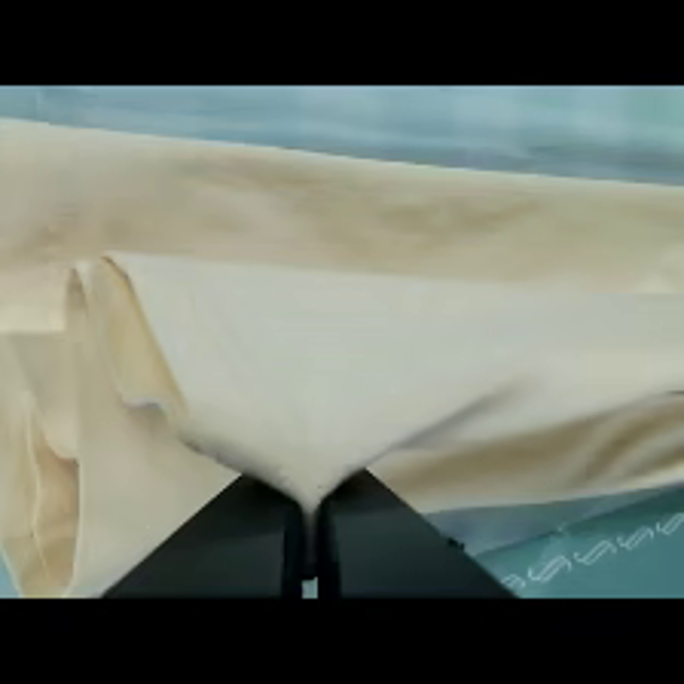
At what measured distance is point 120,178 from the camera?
0.234 m

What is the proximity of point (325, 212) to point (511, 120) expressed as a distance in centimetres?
11.2

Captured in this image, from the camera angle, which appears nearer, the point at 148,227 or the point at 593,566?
the point at 148,227

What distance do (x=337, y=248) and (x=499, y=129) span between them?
10.4cm

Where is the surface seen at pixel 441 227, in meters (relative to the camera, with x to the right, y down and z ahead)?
(0.050, -0.052, 0.302)

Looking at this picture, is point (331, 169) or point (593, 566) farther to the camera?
point (593, 566)

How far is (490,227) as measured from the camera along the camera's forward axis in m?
0.315

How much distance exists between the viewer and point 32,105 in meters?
0.218

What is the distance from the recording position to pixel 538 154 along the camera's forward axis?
0.337m

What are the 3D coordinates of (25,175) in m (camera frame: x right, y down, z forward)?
(-0.088, -0.054, 0.220)

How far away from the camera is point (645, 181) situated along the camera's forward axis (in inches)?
14.87

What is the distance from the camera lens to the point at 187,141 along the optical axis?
0.799ft

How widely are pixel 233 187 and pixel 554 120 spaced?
173mm

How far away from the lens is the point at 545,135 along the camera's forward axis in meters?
0.339

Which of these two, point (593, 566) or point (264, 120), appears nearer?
point (264, 120)

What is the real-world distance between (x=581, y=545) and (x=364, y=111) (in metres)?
0.237

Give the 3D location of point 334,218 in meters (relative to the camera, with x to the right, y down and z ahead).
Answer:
(0.006, -0.051, 0.276)

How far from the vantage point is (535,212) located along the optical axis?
328 millimetres

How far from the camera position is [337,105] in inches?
10.90

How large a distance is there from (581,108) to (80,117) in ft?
0.789

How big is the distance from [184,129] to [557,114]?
0.188m
